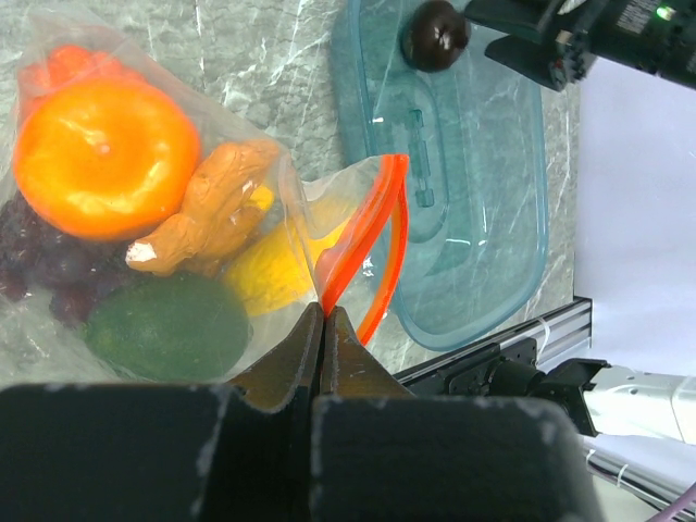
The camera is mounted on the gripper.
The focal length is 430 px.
- Length of the straight line joining the spot at (255, 117) and the spot at (595, 198)?
A) 158 mm
B) 80 mm
C) 313 mm
D) 619 mm
- D)
- The spot at (633, 33) from the spot at (383, 119), distance?
A) 77 mm
B) 129 mm
C) 215 mm
- C)
- depth check: the spot at (264, 56) vs the spot at (383, 119), which is farther
A) the spot at (383, 119)
B) the spot at (264, 56)
- A)
- Distance between the spot at (264, 56) and the spot at (96, 280) please
A) 222 mm
B) 357 mm
- A)
- Which one is farther, camera-wise: the spot at (595, 198) or the spot at (633, 33)?
A) the spot at (633, 33)
B) the spot at (595, 198)
- B)
- Could you check which is nearer to the camera, the spot at (96, 280) or the spot at (255, 117)?
A) the spot at (255, 117)
B) the spot at (96, 280)
- B)
- What distance is the spot at (501, 199) from the camera at?
A) 855 mm
B) 1282 mm
C) 570 mm
- C)
